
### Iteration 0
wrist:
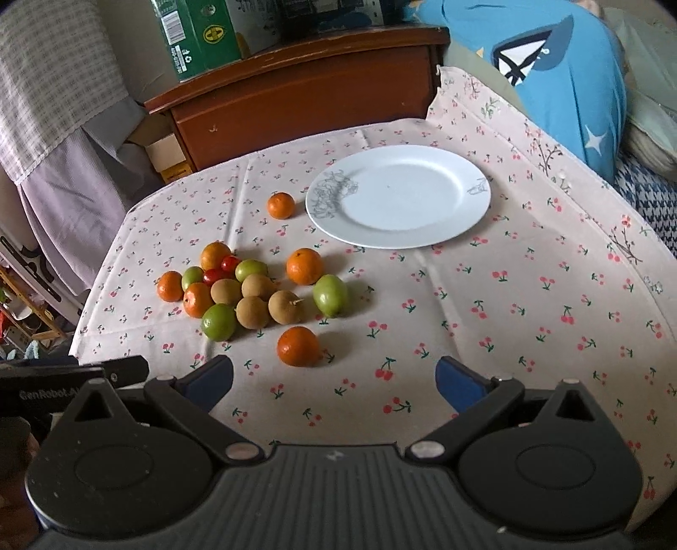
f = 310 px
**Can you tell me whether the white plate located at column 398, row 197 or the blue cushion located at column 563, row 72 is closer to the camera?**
The blue cushion

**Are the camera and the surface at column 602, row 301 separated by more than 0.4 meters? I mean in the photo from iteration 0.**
No

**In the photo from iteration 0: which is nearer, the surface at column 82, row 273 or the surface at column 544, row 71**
The surface at column 544, row 71


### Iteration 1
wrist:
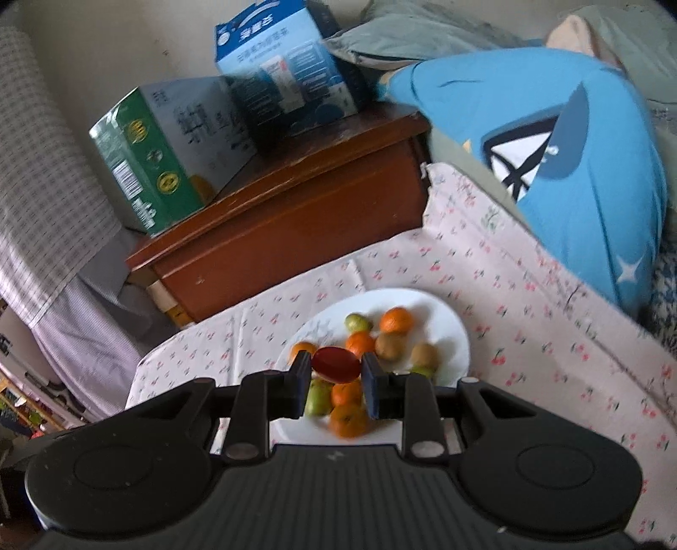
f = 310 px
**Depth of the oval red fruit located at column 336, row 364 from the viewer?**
0.136 meters

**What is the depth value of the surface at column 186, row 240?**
0.407 meters

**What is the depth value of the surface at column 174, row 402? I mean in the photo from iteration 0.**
0.072 meters

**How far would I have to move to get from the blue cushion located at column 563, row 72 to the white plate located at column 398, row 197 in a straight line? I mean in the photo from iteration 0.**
0.222 meters

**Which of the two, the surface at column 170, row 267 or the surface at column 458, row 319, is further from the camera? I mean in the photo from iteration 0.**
The surface at column 170, row 267

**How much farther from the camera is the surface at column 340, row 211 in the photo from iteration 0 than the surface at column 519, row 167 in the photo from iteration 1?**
0.135 meters

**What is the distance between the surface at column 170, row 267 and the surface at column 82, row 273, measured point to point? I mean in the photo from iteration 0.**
0.472 meters

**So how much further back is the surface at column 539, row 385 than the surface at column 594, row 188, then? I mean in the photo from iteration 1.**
0.080 meters

